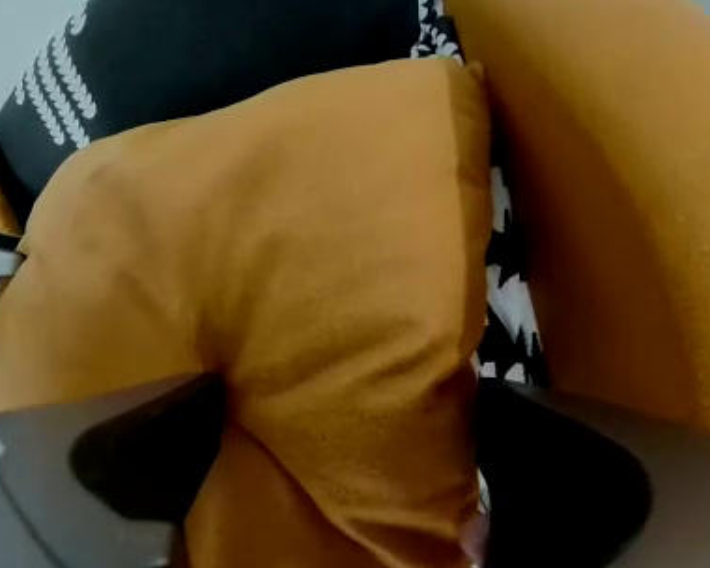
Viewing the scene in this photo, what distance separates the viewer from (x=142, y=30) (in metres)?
0.216

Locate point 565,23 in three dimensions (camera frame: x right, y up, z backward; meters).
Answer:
(0.077, 0.090, -0.061)

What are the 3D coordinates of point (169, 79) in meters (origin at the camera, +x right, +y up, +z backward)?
(-0.246, 0.261, -0.269)

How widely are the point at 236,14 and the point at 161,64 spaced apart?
12.8cm

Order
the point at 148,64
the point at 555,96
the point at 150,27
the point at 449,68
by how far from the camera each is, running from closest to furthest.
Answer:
1. the point at 555,96
2. the point at 449,68
3. the point at 150,27
4. the point at 148,64

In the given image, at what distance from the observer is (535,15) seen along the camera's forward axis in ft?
0.247

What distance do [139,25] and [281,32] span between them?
0.658 feet

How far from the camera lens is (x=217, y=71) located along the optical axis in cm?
26.5

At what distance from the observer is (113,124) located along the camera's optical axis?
1.034 ft

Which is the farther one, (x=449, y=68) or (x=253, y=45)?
(x=253, y=45)

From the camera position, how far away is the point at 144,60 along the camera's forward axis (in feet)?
0.807

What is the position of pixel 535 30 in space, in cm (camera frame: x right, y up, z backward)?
(7.8, 10.3, -7.9)

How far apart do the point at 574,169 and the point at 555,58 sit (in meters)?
0.044

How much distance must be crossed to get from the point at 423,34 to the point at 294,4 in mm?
142

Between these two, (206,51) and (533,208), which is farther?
(206,51)

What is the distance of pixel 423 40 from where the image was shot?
0.714 feet

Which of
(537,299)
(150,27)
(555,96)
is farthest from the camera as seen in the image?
(150,27)

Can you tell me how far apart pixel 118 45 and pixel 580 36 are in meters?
0.488

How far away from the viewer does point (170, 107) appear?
0.299m

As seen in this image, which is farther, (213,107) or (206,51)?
(213,107)

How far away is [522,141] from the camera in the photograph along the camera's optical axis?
120 mm

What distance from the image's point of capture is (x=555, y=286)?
0.118m

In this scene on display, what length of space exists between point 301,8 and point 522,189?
0.289 m
